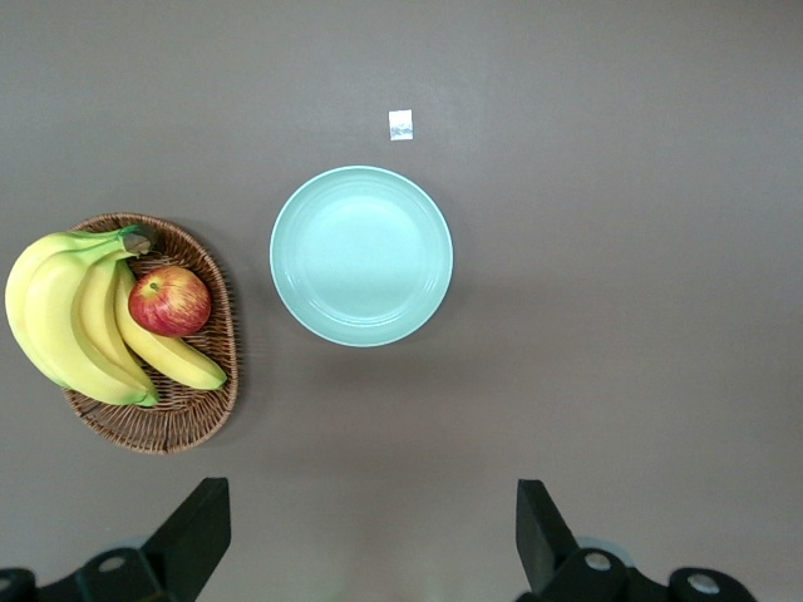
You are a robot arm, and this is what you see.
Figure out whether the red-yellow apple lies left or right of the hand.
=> Left
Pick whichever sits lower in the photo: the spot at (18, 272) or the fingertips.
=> The fingertips
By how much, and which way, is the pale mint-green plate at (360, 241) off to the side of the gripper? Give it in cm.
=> Left: 4.0 cm
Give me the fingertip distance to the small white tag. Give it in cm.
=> 43.7 cm
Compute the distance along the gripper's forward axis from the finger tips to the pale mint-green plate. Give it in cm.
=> 38.7 cm
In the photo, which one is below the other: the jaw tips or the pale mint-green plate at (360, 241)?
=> The jaw tips
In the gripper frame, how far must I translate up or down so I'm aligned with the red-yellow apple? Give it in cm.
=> Up: 3.9 cm
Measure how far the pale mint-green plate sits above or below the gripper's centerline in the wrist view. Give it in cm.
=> Up: 10.1 cm
